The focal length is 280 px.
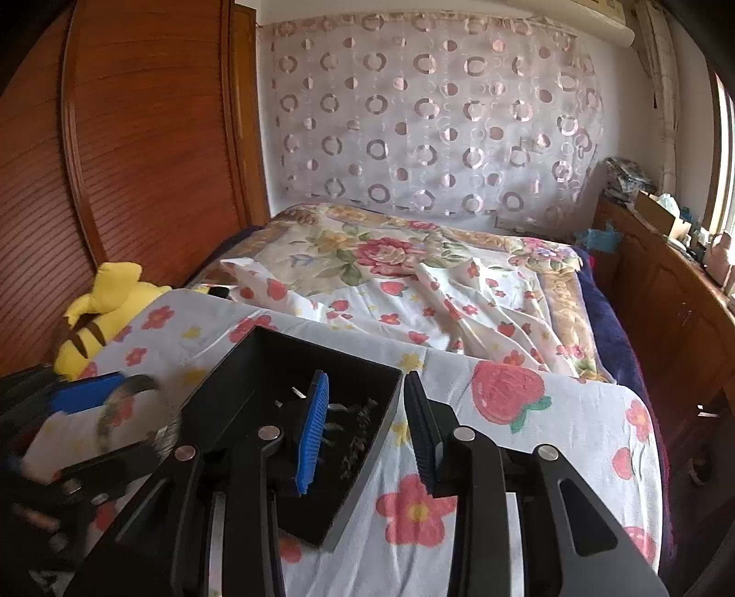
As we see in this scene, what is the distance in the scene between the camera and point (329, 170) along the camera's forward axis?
1845 millimetres

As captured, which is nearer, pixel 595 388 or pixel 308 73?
pixel 595 388

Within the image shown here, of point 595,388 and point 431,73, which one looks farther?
point 431,73

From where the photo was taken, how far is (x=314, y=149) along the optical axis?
1766mm

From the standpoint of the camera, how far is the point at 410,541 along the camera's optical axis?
0.14 meters

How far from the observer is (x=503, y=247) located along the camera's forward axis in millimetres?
1031

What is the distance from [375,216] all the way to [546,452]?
1.28 meters

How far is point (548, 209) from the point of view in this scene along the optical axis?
1517 millimetres

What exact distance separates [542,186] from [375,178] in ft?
3.74

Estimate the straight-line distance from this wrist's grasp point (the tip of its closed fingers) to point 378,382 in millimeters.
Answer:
62

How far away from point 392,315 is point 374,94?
1560 millimetres

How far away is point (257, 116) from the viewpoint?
1637mm

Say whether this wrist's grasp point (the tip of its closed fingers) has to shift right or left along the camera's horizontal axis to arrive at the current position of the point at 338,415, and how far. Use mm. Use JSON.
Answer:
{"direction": "left", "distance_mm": 22}

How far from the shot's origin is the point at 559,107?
108.9 centimetres

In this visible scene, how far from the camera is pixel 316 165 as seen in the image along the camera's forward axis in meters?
1.84

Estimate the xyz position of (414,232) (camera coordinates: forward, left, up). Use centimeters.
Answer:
(114.8, -20.3, 32.3)

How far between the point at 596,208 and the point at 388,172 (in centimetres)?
149.5

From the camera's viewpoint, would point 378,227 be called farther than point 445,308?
Yes

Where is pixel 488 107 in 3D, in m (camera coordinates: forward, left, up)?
(1.283, -0.748, 1.238)

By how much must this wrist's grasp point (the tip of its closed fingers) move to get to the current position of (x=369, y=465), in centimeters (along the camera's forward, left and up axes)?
(2.8, -0.1, -6.0)

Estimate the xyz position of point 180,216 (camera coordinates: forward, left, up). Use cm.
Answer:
(81.3, 66.3, 33.2)

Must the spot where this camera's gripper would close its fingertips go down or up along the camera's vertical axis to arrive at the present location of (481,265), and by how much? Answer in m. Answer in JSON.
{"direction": "up", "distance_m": 0.176}

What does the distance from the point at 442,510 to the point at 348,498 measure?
0.08 m

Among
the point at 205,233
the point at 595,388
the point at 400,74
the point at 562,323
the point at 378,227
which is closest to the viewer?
the point at 595,388

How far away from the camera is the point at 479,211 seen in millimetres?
1737

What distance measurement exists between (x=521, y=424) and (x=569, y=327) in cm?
63.9

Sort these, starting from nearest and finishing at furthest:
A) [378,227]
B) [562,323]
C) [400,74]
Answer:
[562,323], [378,227], [400,74]
